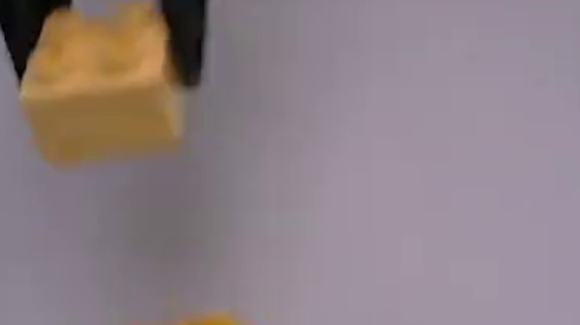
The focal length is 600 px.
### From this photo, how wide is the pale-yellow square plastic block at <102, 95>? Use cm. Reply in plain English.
Edge to edge, the pale-yellow square plastic block at <102, 95> spans 3.2 centimeters.

